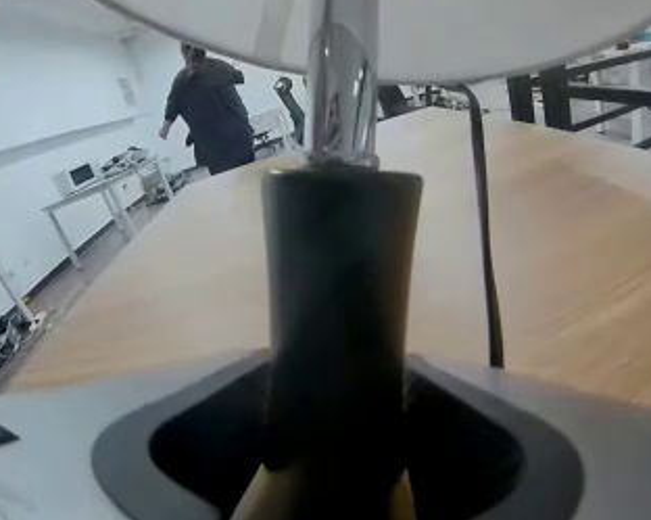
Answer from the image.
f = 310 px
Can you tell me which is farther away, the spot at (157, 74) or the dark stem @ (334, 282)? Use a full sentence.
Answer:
Comparing the dark stem @ (334, 282) and the spot at (157, 74), the more distant object is the spot at (157, 74).
